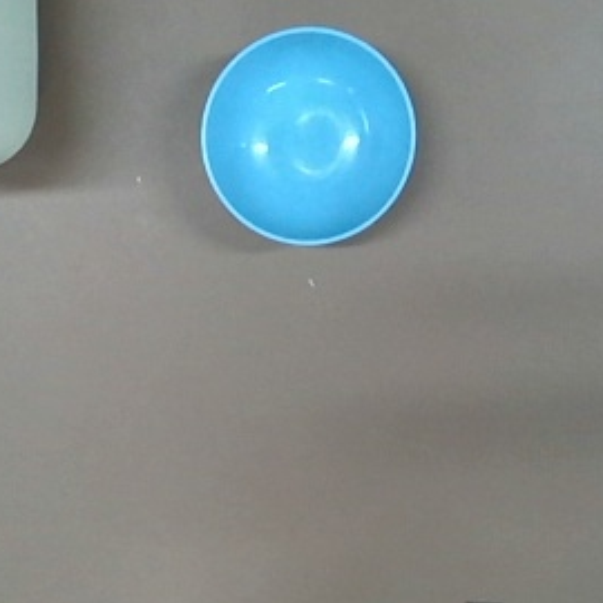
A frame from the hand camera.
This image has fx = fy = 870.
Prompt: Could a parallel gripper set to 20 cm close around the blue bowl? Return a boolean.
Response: True

